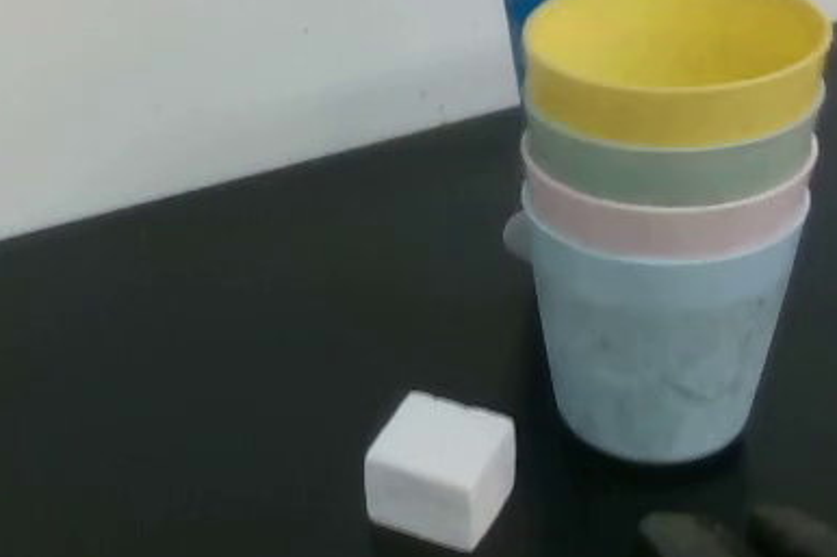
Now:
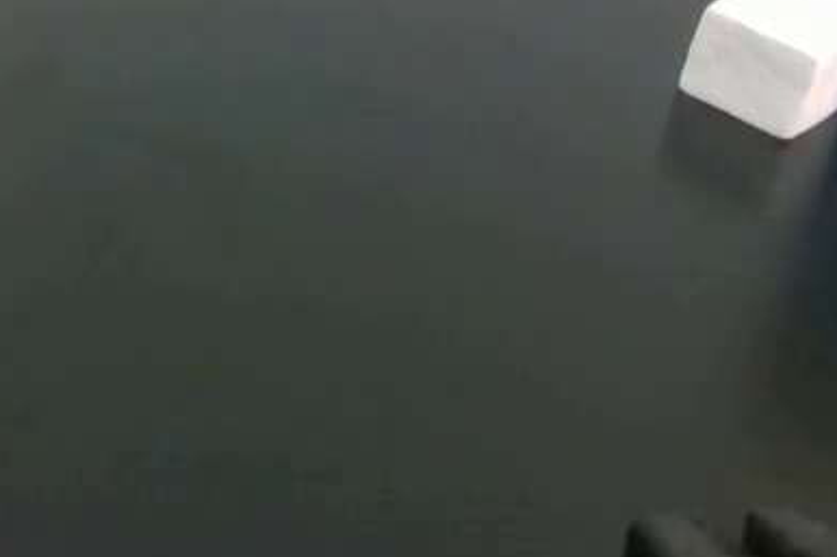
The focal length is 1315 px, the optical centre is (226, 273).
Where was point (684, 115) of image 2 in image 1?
[381, 544]
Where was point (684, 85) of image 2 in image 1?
[373, 518]
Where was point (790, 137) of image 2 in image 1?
[472, 549]
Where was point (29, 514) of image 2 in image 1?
out of view
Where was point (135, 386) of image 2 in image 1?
out of view
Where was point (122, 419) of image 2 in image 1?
out of view
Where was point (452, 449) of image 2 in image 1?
out of view
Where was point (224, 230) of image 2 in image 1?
out of view
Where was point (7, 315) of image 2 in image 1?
out of view
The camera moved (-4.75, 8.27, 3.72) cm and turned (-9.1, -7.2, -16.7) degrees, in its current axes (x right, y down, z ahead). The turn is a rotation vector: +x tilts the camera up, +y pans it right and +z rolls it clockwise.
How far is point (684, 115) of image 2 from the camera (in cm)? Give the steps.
In image 1: (381, 544)
Lens distortion: small
Without the rotation = (381, 544) rotated by (9.1, 7.2, 16.7) degrees = (490, 394)
Shift in y = 394 - 115 = 279 px
Pixels from centre = 394 - 273 = 121 px
Depth = (focal length * move down - pixels from centre * move ahead) / shift = (1315 * 8.27 - 121 * 3.72) / 279 = (10875.05 - 450.12) / 279 = 10424.93 / 279 = 37.4 cm
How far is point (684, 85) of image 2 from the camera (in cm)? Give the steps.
In image 1: (373, 518)
Lens distortion: small
Without the rotation = (373, 518) rotated by (9.1, 7.2, 16.7) degrees = (490, 367)
Shift in y = 367 - 85 = 282 px
Pixels from centre = 367 - 273 = 94 px
Depth = (focal length * move down - pixels from centre * move ahead) / shift = (1315 * 8.27 - 94 * 3.72) / 282 = (10875.05 - 349.68) / 282 = 10525.37 / 282 = 37.3 cm
